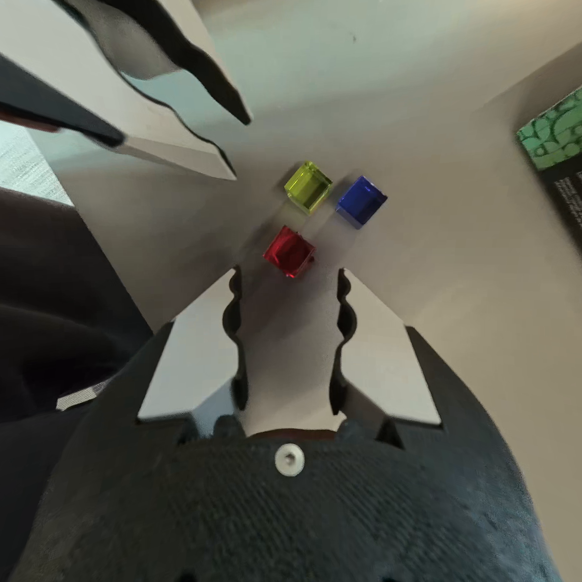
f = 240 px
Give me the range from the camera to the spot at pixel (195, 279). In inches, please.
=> I'd say 8.3 in.
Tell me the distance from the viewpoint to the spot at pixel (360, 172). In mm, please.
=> The camera is 188 mm from the spot at pixel (360, 172).
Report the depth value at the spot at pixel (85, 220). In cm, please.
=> Estimated at 21.9 cm.
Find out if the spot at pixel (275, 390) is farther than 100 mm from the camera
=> Yes.
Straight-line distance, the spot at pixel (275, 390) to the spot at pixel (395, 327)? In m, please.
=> approx 0.151 m
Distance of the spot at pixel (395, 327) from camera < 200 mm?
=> Yes.
